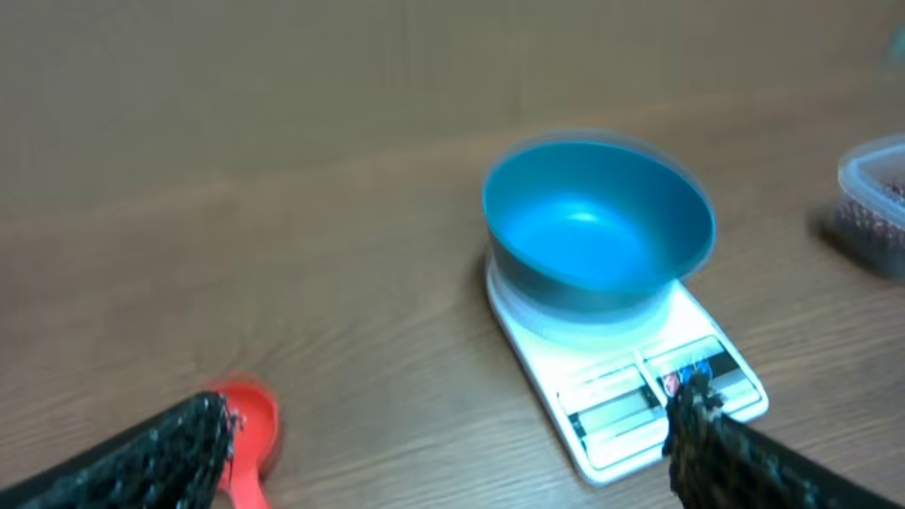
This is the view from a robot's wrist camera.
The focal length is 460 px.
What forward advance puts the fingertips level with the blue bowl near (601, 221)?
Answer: 31.3 centimeters.
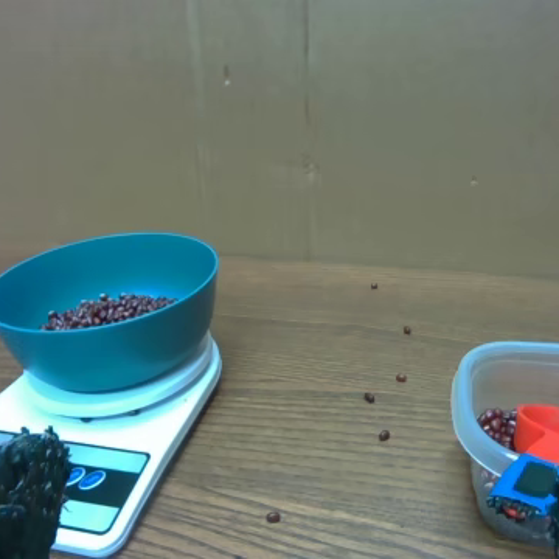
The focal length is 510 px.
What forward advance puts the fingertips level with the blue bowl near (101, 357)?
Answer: 19.6 centimeters.
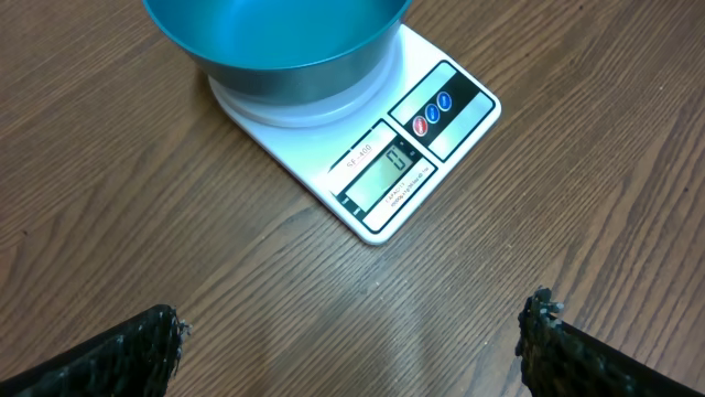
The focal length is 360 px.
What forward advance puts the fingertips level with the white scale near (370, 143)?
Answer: 17.8 centimeters.
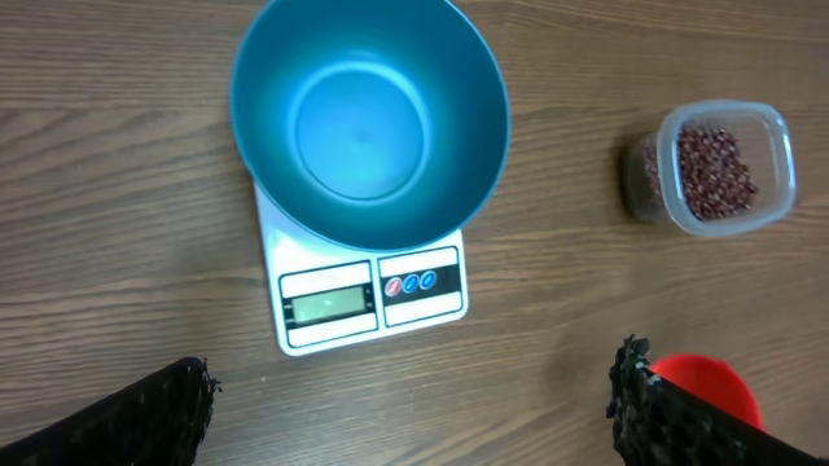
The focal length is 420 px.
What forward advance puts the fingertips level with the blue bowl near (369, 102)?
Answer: 24.7 centimeters.
